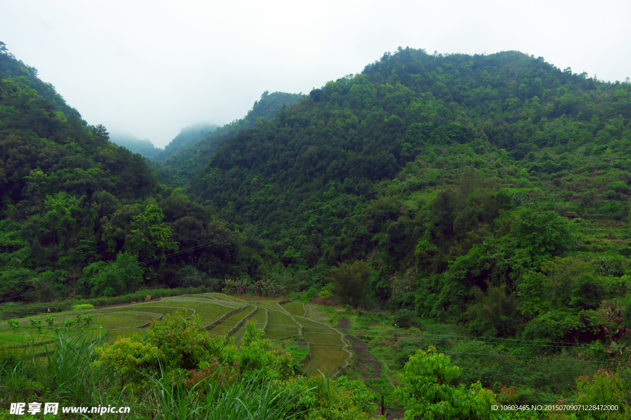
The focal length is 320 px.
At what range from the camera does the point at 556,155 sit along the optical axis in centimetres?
3775

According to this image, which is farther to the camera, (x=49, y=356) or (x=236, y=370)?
(x=236, y=370)

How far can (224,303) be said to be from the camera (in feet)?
81.8

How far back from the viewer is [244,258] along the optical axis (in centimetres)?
3944

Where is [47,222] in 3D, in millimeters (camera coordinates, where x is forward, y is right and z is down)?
(28469, -23991, 1157)

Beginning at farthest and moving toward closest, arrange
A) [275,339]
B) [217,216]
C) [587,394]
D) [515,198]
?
[217,216] > [515,198] > [275,339] > [587,394]

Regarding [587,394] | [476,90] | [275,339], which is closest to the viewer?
[587,394]

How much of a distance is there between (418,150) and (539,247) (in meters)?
30.4

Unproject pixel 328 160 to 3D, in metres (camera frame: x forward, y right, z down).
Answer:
(51.75, 2.05, -8.01)

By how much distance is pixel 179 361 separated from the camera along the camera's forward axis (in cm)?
557

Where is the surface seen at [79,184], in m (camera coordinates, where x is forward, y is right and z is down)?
(31.64, -23.48, -2.57)

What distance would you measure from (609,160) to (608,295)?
24.8 metres

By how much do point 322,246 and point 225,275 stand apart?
12.2 meters

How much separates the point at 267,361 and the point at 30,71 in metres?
77.3

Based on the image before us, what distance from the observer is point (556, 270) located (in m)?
15.5

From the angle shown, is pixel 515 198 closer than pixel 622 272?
No

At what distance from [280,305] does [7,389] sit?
26.5 m

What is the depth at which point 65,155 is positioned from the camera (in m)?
33.4

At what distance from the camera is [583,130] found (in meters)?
38.3

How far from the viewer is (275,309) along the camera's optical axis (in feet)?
88.8

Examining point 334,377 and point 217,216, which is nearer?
point 334,377

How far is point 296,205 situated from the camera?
48938 mm

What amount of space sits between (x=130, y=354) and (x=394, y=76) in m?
78.5
